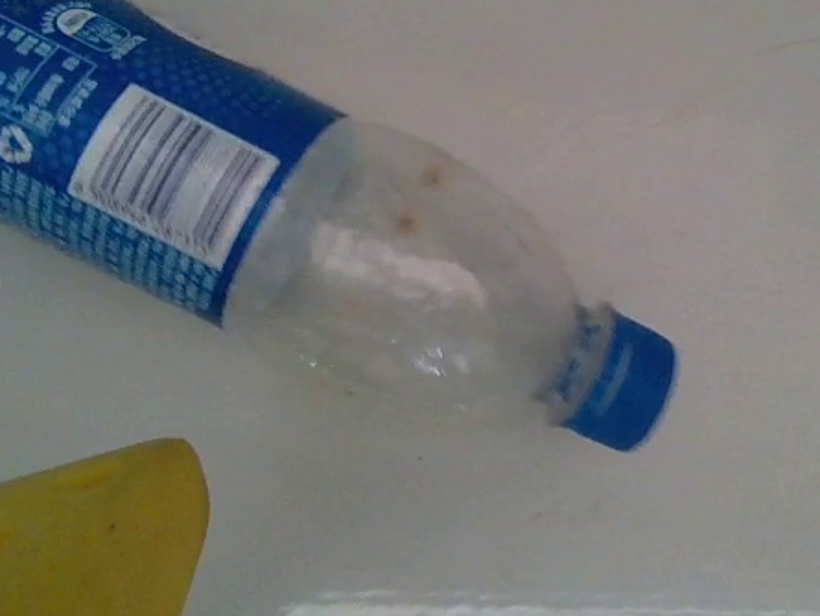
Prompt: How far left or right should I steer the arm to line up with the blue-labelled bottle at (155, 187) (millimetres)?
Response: left 69

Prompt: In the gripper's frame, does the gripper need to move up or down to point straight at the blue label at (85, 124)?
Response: up

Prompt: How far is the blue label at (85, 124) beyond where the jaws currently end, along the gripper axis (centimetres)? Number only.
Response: 5.4

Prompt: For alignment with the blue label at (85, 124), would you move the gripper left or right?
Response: left

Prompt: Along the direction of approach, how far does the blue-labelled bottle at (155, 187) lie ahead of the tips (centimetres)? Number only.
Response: 5.1

